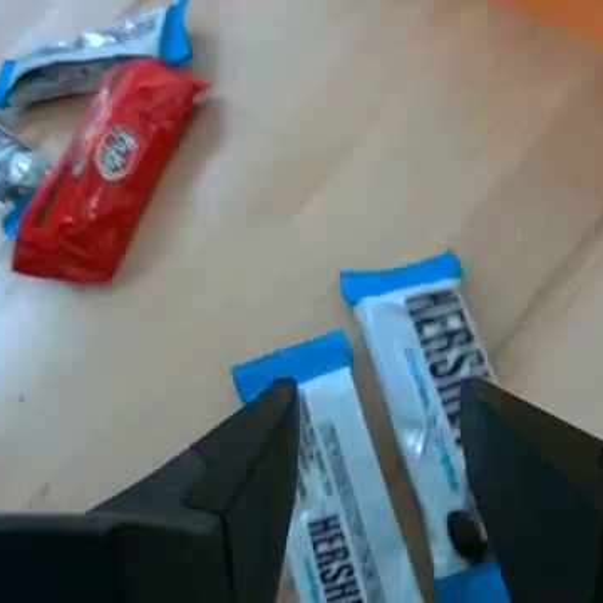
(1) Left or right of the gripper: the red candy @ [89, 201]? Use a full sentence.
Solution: With respect to the fingers, the red candy @ [89, 201] is located on the left.
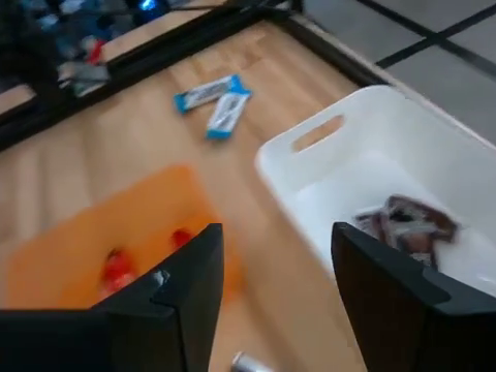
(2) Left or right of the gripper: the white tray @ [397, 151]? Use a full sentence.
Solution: With respect to the fingers, the white tray @ [397, 151] is located on the right.
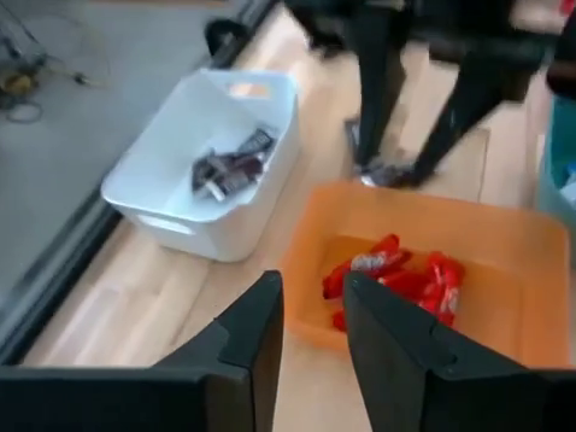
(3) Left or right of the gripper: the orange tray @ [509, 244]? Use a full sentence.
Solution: With respect to the fingers, the orange tray @ [509, 244] is located on the right.
